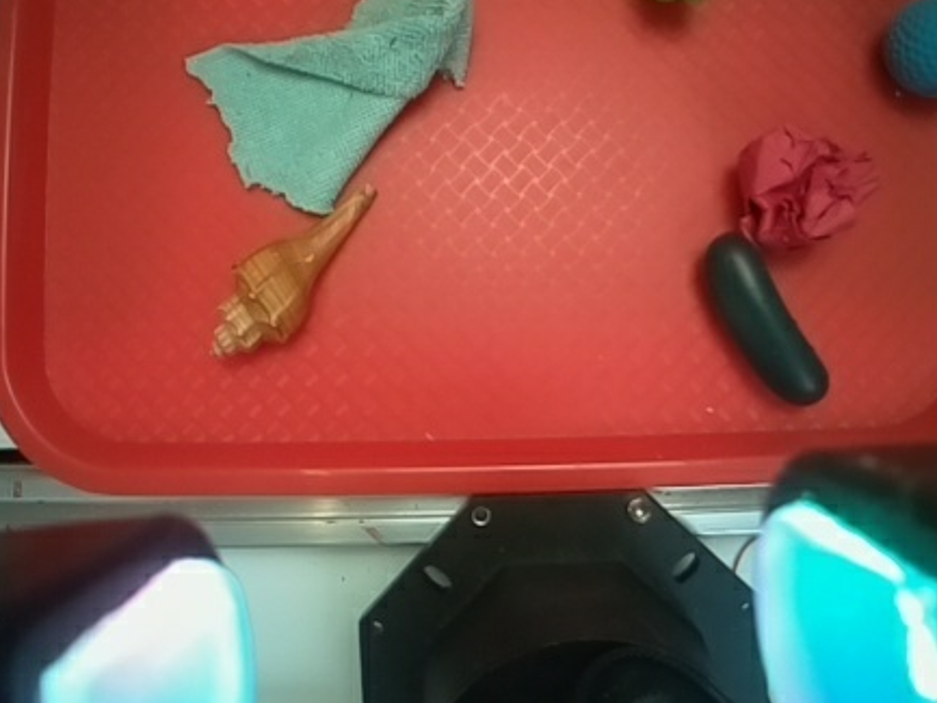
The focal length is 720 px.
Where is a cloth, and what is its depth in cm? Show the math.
Position in the image: (330, 87)
Opposite edges: (230, 146), (468, 49)
Apparent size = sqrt((468 - 230)**2 + (146 - 49)**2) = 257 px
Real size ~ 10.2 cm
Depth = focal length * real size / apparent size = 720 * 10.2 / 257 = 28.6 cm
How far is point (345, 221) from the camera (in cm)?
27.6
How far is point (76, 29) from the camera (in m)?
0.284
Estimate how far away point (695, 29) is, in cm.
28.9
